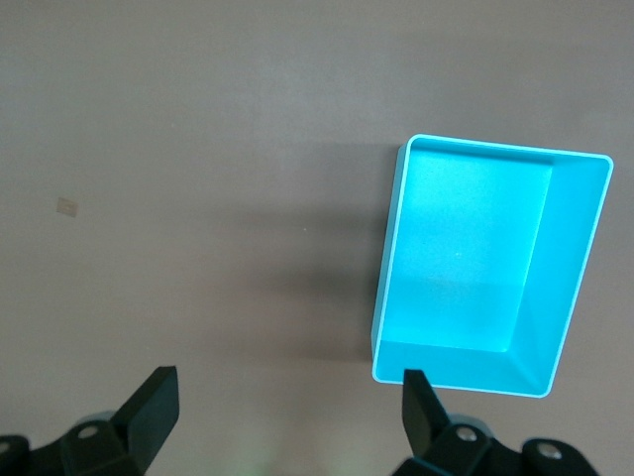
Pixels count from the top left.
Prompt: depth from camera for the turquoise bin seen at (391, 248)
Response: 47.3 cm.

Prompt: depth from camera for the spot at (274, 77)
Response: 51.6 cm.

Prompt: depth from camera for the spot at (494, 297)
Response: 58.2 cm.

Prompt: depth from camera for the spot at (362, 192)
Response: 54.9 cm.

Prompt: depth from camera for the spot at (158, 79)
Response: 51.8 cm.

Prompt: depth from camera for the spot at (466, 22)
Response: 49.6 cm.

